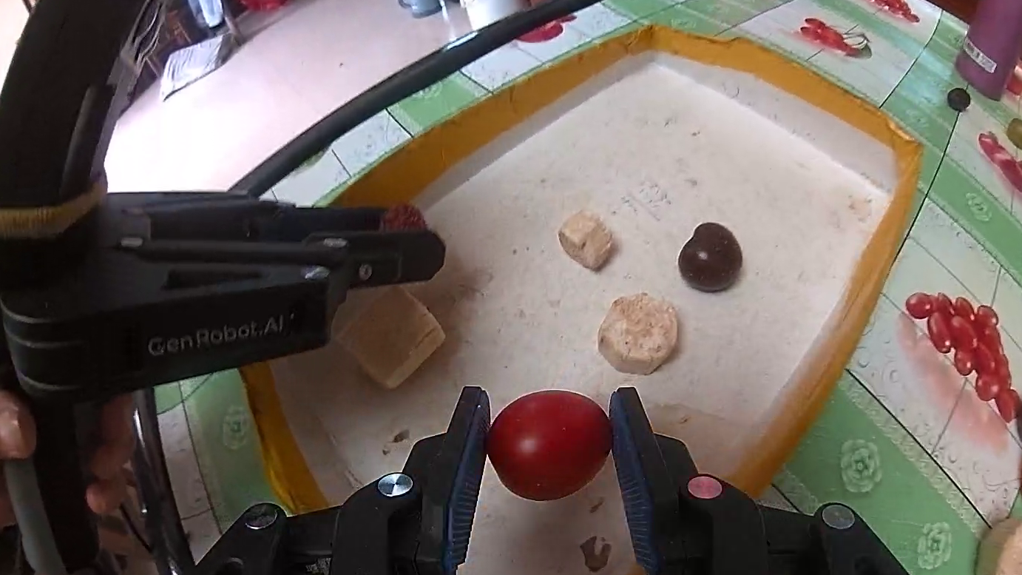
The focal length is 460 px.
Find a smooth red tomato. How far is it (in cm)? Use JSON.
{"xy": [549, 442], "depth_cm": 10.5}
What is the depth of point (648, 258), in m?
0.19
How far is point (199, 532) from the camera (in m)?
0.14
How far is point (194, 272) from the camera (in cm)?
7.8
